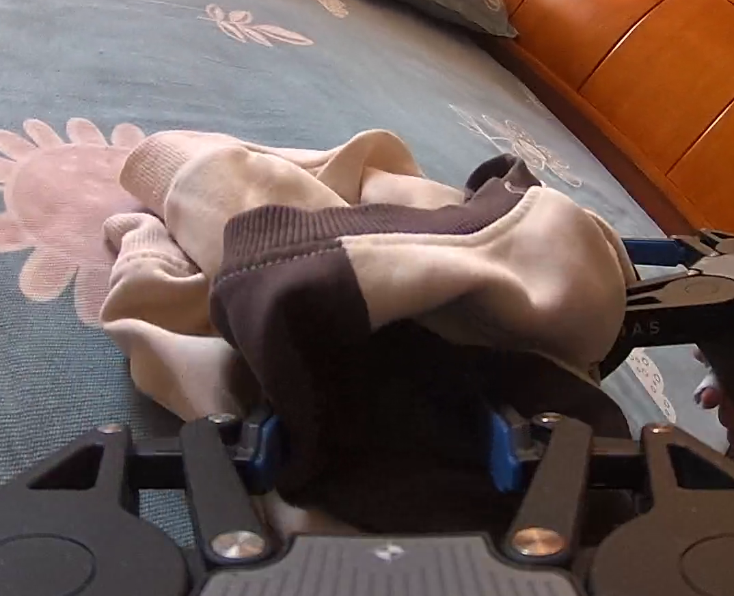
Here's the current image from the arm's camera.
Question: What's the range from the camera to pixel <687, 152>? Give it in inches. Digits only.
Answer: 30.3

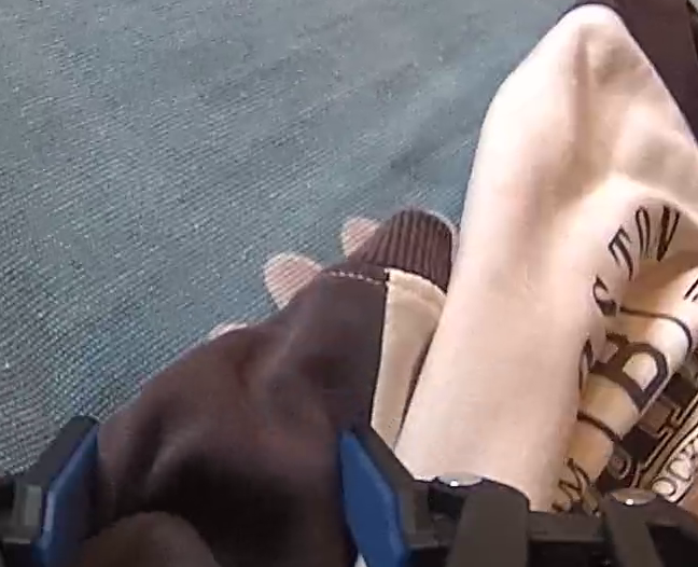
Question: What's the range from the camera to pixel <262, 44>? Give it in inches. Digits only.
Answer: 8.9

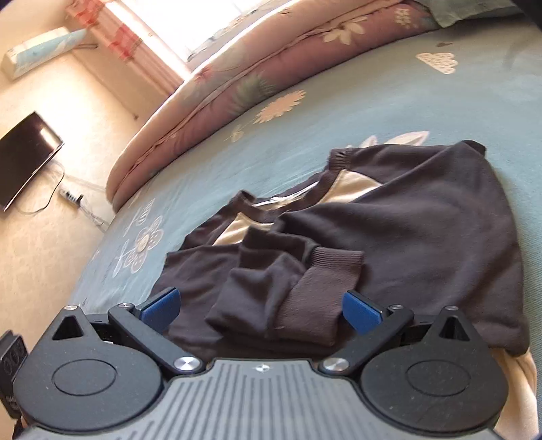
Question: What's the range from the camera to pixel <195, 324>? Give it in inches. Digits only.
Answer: 10.9

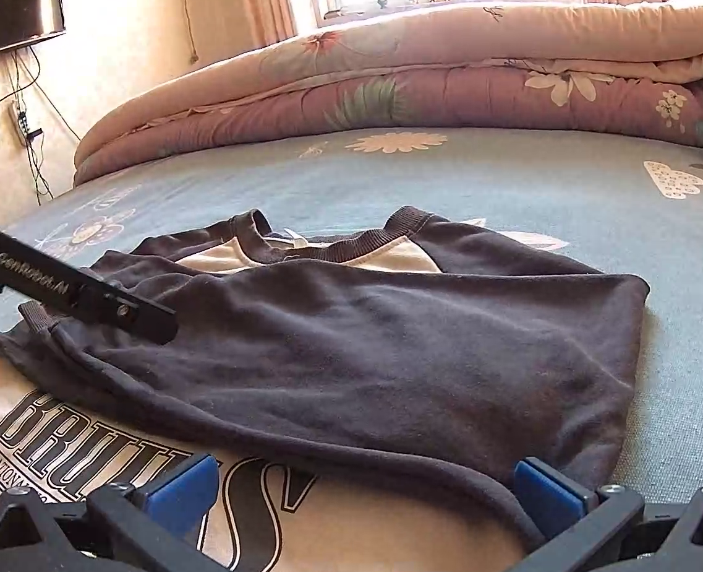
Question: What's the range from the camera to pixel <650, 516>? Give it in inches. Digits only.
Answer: 2.6

